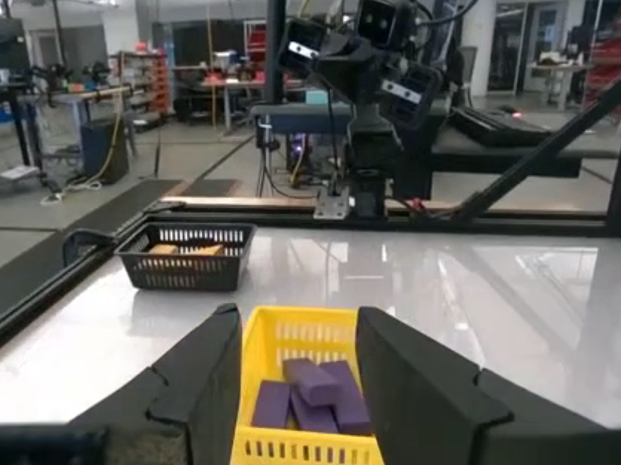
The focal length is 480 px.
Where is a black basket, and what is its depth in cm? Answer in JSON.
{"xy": [158, 272], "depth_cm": 61.0}
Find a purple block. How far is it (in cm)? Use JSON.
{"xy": [317, 385], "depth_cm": 35.2}
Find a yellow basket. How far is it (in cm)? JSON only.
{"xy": [317, 461], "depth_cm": 29.8}
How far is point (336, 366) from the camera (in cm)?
41.3
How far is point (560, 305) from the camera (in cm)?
54.6
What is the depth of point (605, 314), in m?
0.525
